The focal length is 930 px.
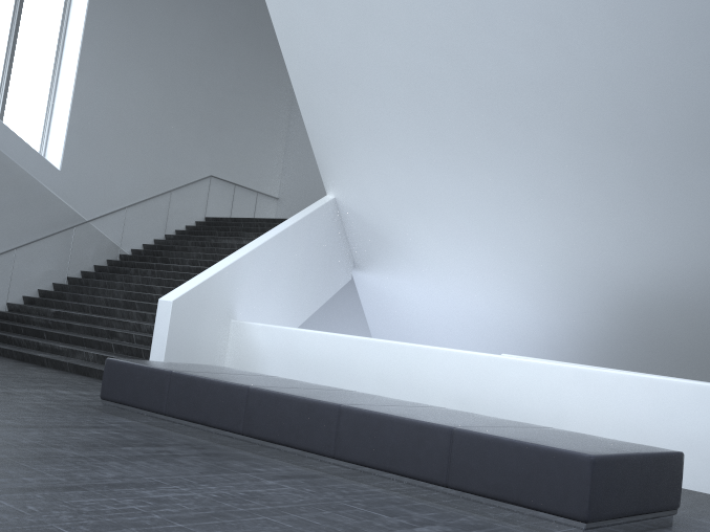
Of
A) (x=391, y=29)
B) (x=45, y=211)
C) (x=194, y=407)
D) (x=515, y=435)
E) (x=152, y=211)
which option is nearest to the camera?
(x=515, y=435)

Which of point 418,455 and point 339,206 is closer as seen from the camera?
point 418,455

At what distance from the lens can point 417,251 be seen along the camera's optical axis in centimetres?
1754

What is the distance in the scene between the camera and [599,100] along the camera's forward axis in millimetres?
11286

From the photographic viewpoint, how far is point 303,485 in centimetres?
703

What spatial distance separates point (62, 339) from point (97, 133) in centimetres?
631

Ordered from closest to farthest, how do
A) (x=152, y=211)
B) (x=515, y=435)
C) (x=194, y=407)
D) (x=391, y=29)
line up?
(x=515, y=435) < (x=194, y=407) < (x=391, y=29) < (x=152, y=211)

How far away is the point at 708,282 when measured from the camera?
40.2 ft

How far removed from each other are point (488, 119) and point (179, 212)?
1207cm

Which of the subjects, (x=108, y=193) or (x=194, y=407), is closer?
(x=194, y=407)

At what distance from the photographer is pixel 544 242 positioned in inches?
564

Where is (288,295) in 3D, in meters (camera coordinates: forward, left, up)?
(16.72, 1.18, -0.53)

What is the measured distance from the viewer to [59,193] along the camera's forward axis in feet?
65.0

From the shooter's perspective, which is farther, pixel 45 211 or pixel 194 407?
pixel 45 211

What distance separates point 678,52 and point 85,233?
14.3 meters

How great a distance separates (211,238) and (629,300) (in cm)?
1095

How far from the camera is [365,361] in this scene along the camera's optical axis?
12.6 meters

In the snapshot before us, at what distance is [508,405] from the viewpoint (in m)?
11.0

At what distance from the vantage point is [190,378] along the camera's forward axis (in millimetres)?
9012

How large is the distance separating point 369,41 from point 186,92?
10430 mm

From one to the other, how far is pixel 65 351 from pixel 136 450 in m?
7.94

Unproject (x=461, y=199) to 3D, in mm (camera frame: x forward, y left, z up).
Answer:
(15133, -1751, 1090)

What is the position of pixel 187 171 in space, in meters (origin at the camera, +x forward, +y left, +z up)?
(23.53, 4.23, 2.40)
